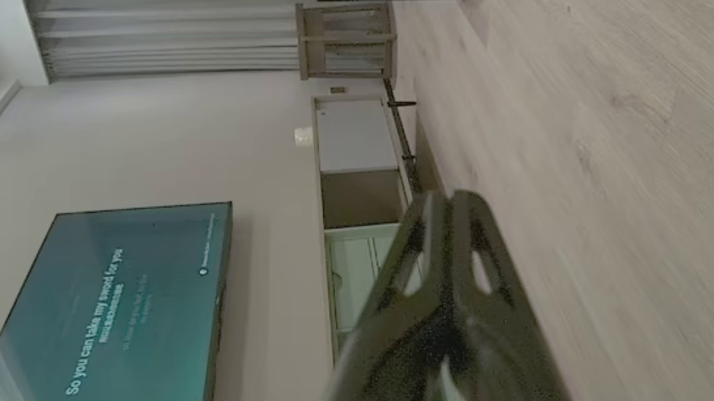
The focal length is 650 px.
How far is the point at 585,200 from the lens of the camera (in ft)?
3.860

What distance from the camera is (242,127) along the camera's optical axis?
4122 millimetres

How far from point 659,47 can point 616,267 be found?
0.402 m

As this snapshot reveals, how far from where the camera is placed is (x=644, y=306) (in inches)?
39.20

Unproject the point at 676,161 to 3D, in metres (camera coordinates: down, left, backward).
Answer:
(-0.050, -0.436, -0.841)

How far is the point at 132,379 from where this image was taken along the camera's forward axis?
2.622 metres

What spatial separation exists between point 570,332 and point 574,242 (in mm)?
198

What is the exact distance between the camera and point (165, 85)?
4.595 m

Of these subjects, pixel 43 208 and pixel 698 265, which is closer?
pixel 698 265

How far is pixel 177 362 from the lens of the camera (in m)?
2.696

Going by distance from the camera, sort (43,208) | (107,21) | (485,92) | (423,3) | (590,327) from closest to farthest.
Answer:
(590,327)
(485,92)
(423,3)
(43,208)
(107,21)

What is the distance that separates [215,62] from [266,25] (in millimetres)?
458

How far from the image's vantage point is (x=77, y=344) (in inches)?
108.45

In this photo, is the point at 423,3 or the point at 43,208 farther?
the point at 43,208

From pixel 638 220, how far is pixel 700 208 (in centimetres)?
17.5

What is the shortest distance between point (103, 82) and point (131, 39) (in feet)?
1.209

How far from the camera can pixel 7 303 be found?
122.24 inches

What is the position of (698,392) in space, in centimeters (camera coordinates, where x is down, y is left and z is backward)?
(26.1, -46.2, -86.7)

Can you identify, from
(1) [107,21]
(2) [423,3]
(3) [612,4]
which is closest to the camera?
(3) [612,4]

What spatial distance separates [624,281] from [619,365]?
16.0 centimetres

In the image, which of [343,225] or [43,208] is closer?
[343,225]

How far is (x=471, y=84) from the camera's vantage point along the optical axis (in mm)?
1966

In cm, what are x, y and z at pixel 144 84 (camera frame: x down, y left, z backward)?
(-81.0, 144.2, -460.2)
